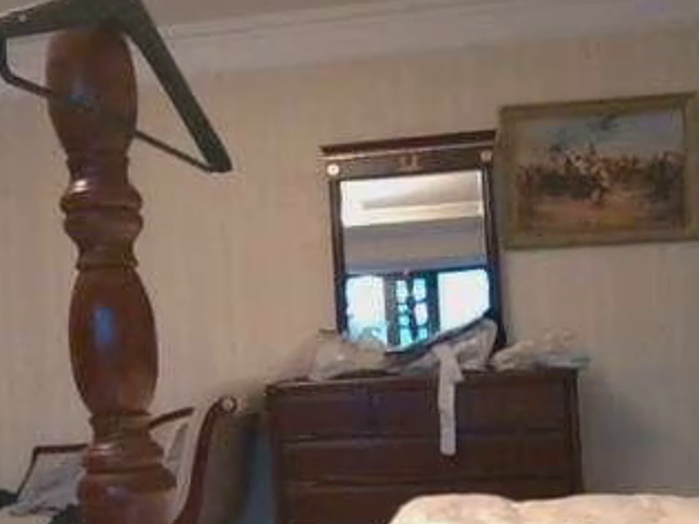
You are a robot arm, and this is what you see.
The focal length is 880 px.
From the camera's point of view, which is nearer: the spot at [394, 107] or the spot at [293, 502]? spot at [293, 502]
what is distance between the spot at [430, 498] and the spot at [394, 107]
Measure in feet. 8.0
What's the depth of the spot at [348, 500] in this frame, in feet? 10.6
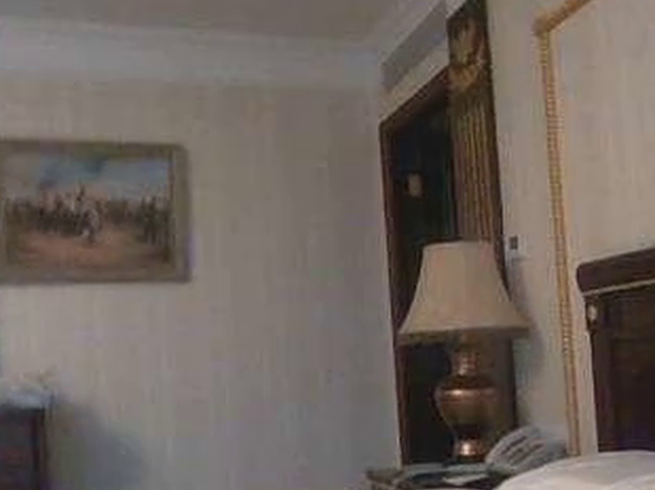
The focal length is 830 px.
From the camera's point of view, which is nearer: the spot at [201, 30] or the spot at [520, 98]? spot at [520, 98]
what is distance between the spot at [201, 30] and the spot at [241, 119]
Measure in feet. 1.4
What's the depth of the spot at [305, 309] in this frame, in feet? 12.9
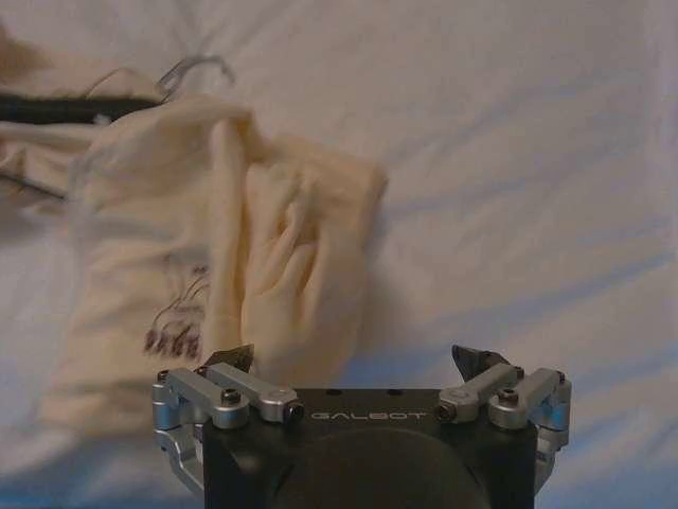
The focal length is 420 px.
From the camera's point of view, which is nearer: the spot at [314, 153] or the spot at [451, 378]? spot at [451, 378]
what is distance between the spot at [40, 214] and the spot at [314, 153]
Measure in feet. 0.8
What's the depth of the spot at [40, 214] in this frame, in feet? 1.2
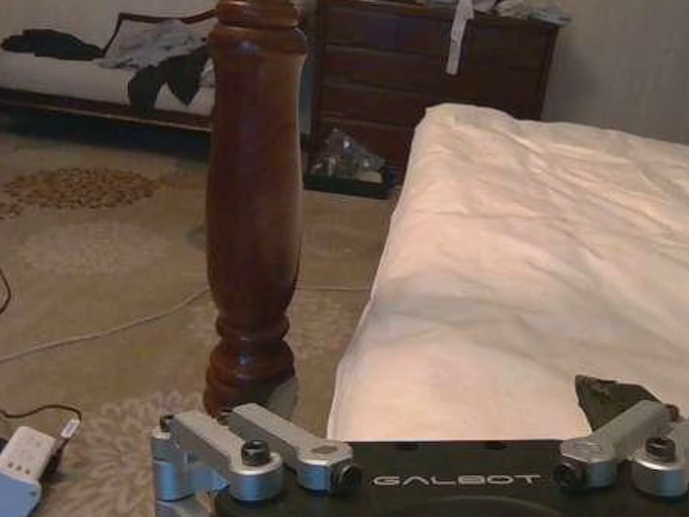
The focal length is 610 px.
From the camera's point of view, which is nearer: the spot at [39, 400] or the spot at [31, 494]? spot at [31, 494]
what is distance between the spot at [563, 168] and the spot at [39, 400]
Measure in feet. 4.0
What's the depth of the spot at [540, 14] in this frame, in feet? 9.2
